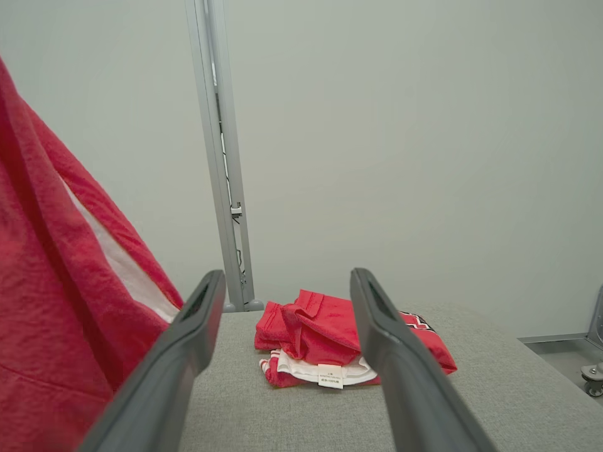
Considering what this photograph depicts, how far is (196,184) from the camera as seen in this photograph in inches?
26.89

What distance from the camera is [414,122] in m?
0.682

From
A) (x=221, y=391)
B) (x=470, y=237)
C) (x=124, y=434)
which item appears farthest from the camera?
(x=470, y=237)

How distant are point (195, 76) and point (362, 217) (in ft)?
1.577

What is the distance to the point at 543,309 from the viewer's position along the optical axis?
819 millimetres

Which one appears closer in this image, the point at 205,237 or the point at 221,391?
the point at 221,391

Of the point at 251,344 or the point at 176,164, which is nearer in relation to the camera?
the point at 251,344

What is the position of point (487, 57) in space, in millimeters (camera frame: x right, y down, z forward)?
(388, -352, 652)

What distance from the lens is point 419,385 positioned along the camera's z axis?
64 mm

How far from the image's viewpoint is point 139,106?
628mm

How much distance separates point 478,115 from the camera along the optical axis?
0.683m

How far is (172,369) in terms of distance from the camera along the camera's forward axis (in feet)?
0.221

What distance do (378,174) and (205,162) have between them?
39.1 cm

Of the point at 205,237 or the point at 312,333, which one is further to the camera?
the point at 205,237

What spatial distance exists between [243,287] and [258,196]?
9.19 inches

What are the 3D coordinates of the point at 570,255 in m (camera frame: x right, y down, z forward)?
(0.658, 0.073, 0.775)

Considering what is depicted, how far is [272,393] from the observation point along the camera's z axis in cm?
31.1

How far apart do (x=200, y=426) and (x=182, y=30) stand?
683 millimetres

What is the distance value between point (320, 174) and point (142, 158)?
1.300ft

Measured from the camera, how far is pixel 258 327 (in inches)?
14.45

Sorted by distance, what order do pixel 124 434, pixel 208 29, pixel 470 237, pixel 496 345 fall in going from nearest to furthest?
pixel 124 434 < pixel 496 345 < pixel 208 29 < pixel 470 237

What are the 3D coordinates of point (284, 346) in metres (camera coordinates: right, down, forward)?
(-0.019, 0.137, 0.349)

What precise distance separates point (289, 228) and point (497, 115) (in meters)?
0.517
